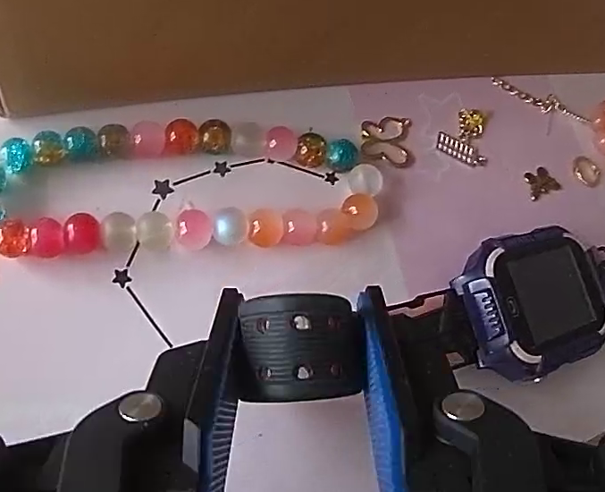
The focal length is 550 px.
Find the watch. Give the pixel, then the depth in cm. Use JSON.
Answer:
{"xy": [532, 300], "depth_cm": 14.4}

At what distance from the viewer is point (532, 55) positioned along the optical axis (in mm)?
183

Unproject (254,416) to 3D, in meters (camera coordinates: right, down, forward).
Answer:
(-0.011, 0.041, 0.128)

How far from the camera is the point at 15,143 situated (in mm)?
127

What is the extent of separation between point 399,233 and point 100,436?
106mm

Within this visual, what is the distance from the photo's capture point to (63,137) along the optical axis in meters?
0.133

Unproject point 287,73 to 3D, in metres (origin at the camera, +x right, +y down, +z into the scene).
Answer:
(-0.004, -0.050, 0.155)

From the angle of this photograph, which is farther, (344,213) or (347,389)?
(344,213)

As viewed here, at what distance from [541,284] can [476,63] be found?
82 mm

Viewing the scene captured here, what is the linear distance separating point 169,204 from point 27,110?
0.049m

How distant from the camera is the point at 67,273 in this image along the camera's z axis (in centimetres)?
12.8

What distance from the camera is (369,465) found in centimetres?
13.1

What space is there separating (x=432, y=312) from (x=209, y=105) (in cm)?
8.6

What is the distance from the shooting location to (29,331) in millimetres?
120

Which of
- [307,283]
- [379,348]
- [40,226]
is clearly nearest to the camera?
[379,348]

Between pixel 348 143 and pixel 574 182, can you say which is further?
pixel 574 182

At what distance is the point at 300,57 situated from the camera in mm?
149

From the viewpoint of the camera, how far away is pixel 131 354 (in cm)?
12.5
